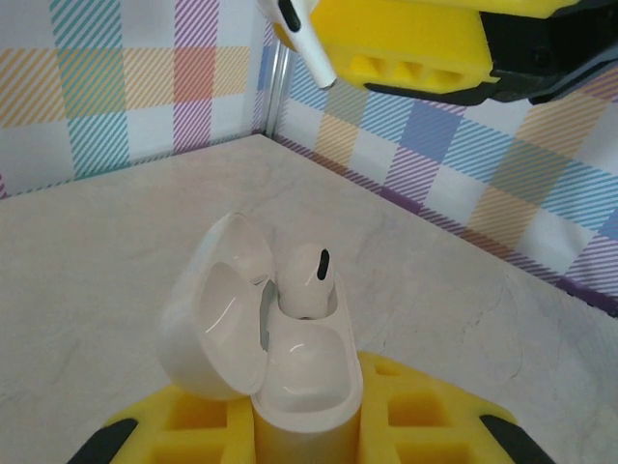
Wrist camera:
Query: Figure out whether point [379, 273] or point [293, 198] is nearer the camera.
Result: point [379, 273]
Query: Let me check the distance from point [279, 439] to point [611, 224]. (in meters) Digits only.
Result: 0.699
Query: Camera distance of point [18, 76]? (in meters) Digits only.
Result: 0.438
